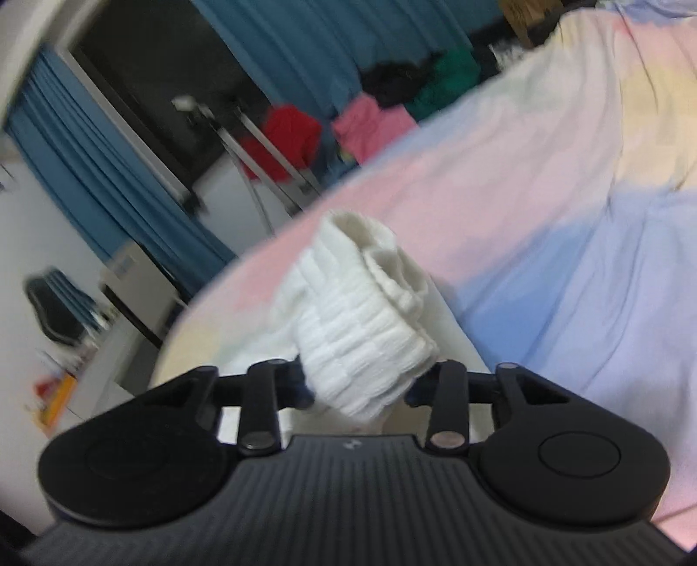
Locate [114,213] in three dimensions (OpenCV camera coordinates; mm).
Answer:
(-1650, -440, 1749)

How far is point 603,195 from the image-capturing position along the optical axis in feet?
0.735

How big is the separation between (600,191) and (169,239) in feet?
7.243

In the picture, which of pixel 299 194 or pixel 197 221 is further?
pixel 197 221

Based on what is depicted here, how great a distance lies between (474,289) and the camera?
10.24 inches

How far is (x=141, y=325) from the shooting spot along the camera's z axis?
4.198ft

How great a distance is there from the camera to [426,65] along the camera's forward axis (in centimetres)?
117.0

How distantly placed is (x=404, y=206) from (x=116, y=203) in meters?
2.187

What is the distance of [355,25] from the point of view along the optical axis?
132.2 centimetres

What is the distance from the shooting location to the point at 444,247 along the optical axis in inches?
12.65

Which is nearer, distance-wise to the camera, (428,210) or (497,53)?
(428,210)

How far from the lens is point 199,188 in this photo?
1849mm

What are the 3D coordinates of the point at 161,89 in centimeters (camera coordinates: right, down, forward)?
(-121.2, -117.6, 151.1)

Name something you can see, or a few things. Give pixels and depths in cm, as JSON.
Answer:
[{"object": "bed", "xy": [566, 243], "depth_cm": 22.4}]

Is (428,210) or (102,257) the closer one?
(428,210)

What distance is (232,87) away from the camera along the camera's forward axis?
5.117ft

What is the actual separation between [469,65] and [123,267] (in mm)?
1752

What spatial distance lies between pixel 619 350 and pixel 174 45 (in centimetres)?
224.5
